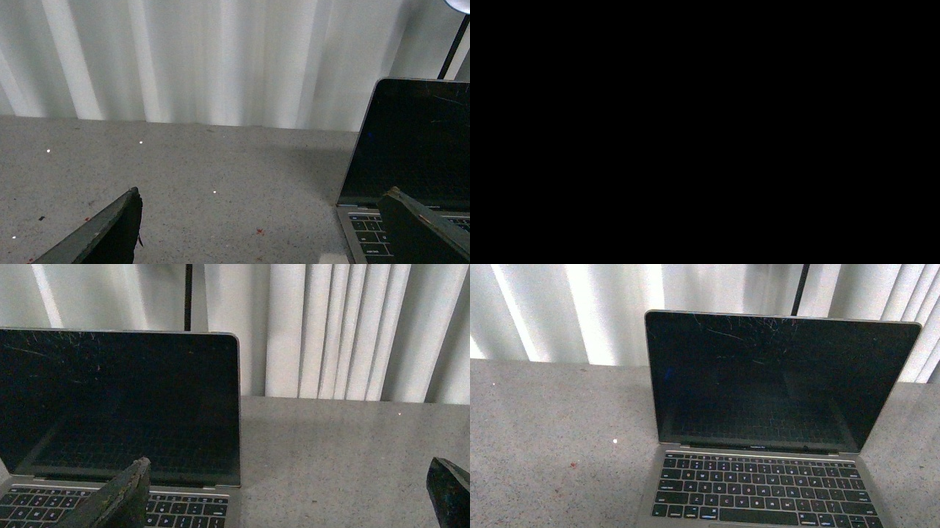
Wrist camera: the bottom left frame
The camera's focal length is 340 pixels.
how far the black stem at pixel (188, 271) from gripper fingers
16.4 inches.
